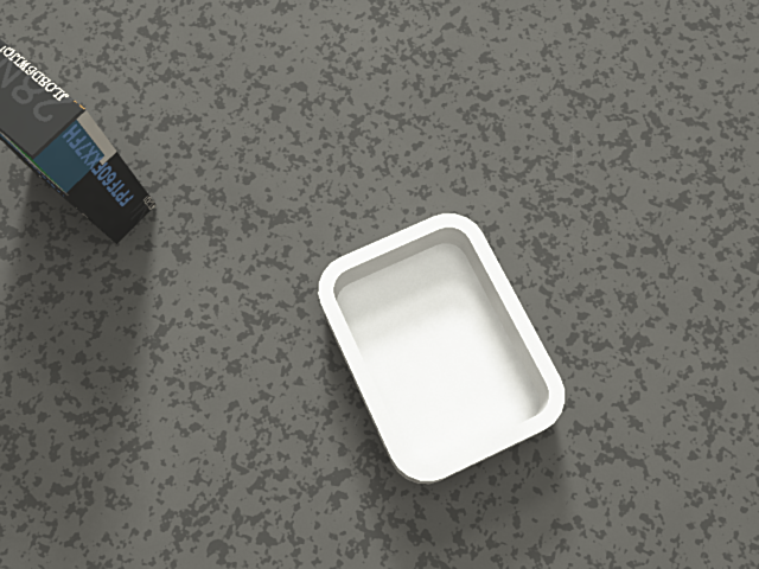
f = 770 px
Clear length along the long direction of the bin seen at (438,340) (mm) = 81
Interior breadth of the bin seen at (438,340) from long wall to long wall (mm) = 58
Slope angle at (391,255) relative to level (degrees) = 89
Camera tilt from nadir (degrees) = 17
